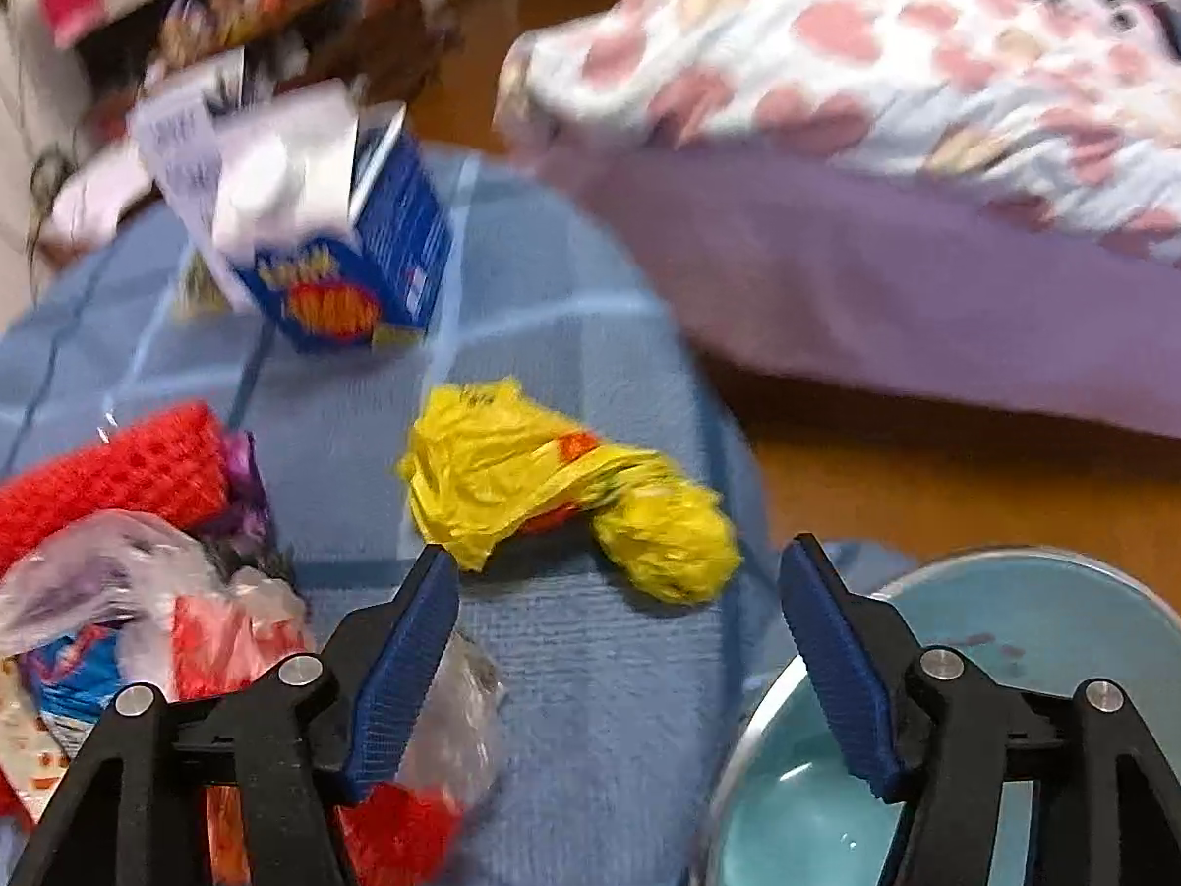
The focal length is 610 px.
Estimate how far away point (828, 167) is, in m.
0.570
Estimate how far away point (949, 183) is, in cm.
53.3
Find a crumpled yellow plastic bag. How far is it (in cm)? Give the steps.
Pixel: (561, 484)
Endpoints: (409, 436), (721, 592)
Span in pixels = √((721 − 409)² + (592 − 436)²) = 349 px
True span ≈ 9.9 cm
Distance = focal length × true span / span in pixels = 610 × 9.9 / 349 = 17.3 cm
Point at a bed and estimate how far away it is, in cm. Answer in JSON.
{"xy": [965, 164], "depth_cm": 51.1}
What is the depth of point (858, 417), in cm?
92.0
